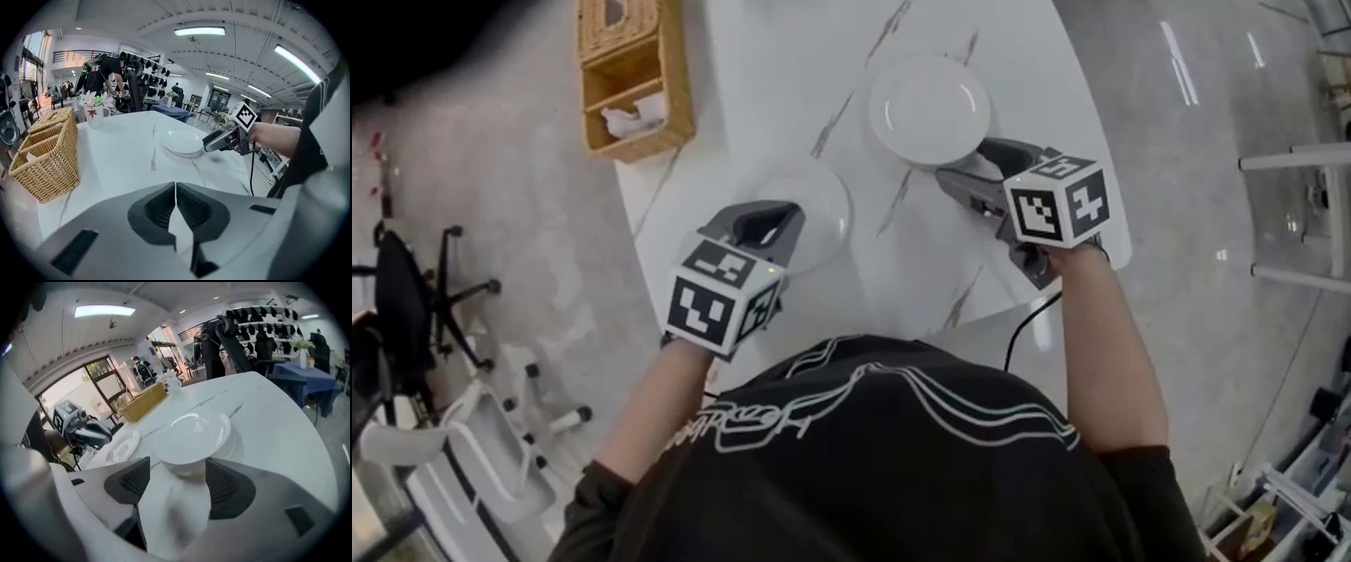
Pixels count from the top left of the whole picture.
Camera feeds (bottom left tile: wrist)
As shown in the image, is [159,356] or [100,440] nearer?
[100,440]

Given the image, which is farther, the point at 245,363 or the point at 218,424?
the point at 245,363

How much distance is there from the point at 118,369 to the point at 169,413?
329.8 centimetres

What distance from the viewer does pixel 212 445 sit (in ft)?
0.448

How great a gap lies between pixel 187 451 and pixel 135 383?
9.557 feet

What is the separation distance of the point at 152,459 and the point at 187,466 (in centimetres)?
8.4

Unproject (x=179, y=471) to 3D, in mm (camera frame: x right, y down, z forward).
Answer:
(6, 90, 125)

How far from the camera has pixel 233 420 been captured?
0.160 m

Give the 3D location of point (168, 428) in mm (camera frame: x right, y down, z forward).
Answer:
(-22, 29, 233)

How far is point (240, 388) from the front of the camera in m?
0.244

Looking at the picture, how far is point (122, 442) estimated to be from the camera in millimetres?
282

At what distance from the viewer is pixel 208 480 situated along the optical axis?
7.6 centimetres

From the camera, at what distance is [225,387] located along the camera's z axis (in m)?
0.295

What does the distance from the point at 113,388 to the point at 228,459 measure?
3.370 m

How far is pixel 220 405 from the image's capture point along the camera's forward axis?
0.724 feet

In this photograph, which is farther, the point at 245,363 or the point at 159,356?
the point at 159,356

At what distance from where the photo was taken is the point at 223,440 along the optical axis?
135 millimetres
